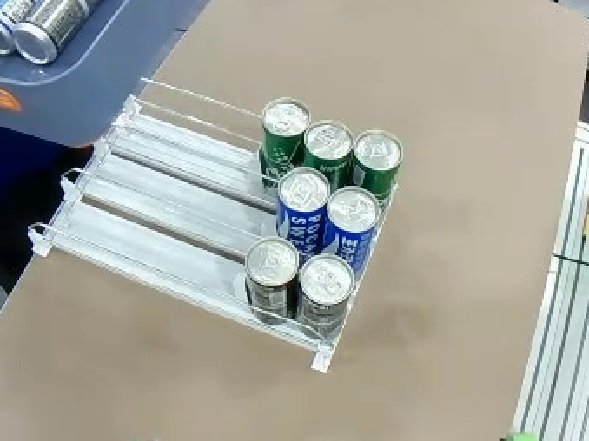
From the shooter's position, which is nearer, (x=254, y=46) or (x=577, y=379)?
(x=577, y=379)

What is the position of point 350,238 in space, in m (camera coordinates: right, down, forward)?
(0.054, 0.017, 0.604)

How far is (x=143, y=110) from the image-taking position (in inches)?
32.73

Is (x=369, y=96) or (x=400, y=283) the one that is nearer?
(x=400, y=283)

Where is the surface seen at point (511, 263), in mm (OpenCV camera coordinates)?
(268, 51, 741)

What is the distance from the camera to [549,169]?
0.813 metres

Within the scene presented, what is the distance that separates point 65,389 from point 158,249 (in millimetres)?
196

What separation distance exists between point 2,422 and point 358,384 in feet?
1.317

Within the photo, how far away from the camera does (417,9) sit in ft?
3.128

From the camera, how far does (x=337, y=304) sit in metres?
0.580

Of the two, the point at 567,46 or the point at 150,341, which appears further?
the point at 567,46

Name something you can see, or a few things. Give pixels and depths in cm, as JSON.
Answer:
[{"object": "dispenser", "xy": [167, 191], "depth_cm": 76.2}]

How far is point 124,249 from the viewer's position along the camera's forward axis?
0.724m

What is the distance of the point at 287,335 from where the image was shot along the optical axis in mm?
676

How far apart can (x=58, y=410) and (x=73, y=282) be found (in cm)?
15.3

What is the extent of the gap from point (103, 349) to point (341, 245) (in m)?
0.290

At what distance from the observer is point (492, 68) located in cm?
90.0

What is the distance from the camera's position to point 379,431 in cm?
63.7
